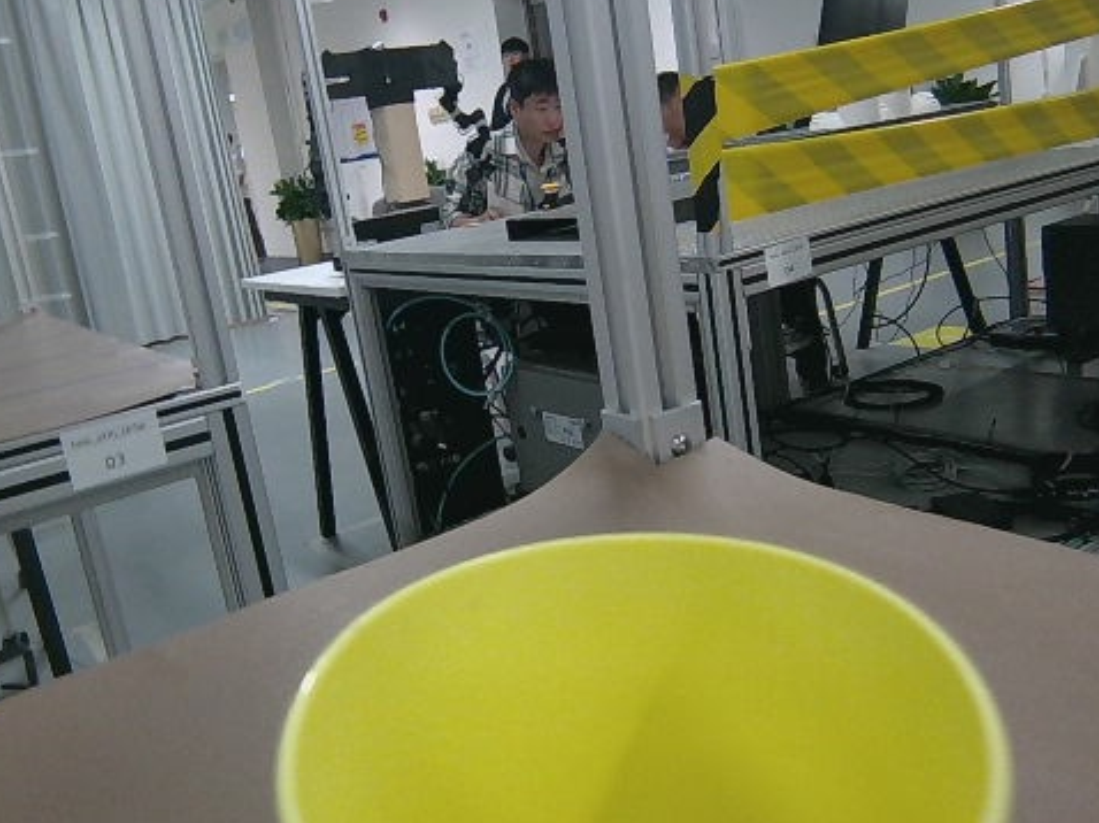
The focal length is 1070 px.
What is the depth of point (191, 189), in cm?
96.0
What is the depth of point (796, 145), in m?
1.389
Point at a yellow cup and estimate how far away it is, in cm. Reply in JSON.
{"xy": [665, 725], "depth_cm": 13.6}
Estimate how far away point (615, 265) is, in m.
0.485
